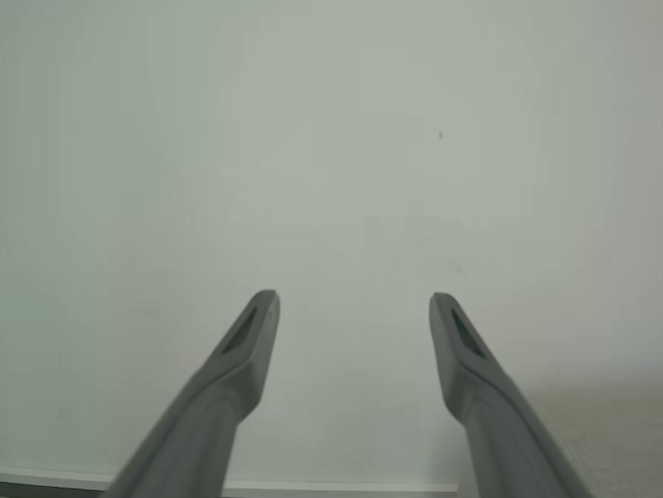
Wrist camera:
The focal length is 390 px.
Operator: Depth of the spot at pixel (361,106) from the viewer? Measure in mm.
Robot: 452mm
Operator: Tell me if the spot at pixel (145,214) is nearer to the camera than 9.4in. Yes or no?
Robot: no
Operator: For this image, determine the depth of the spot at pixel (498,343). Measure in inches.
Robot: 19.5in
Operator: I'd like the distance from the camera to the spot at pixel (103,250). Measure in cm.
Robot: 54.6cm
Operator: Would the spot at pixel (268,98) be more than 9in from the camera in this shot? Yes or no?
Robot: yes
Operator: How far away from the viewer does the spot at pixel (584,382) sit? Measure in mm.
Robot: 494mm
